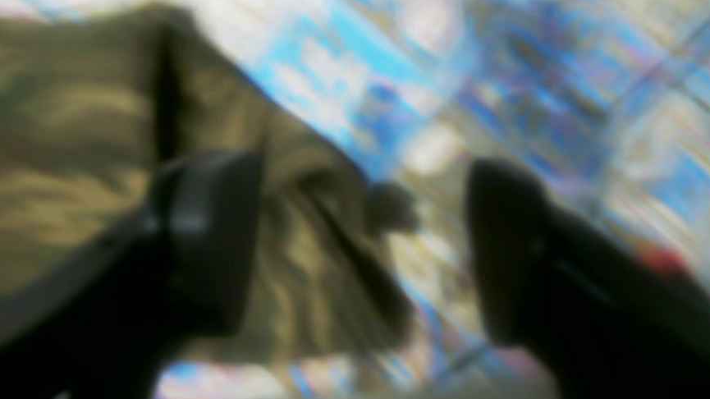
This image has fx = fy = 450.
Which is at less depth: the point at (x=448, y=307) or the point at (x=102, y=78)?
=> point at (x=102, y=78)
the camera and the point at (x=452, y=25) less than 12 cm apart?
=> nope
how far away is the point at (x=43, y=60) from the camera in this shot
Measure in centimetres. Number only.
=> 21.6
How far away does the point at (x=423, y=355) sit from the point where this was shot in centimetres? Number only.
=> 26.1
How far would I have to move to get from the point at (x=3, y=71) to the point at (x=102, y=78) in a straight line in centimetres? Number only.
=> 4.8
